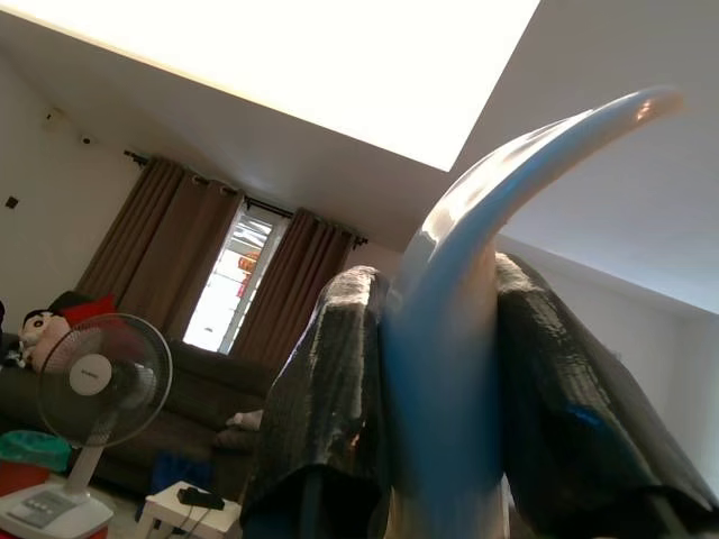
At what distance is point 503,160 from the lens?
68 millimetres

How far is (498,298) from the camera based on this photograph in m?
0.07

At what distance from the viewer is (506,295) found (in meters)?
0.07

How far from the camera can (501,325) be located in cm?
7.0

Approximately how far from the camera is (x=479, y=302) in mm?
67

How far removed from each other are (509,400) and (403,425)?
0.02 m

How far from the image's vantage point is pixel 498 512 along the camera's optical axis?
7.2 cm

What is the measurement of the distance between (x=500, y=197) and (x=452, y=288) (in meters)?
0.01

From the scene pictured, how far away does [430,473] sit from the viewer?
72 millimetres

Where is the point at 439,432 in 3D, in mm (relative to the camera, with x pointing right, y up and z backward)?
(12, -26, -70)

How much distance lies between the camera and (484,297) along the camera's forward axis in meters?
0.07

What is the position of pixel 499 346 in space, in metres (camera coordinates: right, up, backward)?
(0.021, -0.013, -0.070)

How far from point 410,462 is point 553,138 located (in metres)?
0.05

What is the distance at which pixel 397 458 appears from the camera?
0.241 ft

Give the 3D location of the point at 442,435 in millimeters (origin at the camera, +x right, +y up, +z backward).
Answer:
(13, -26, -70)
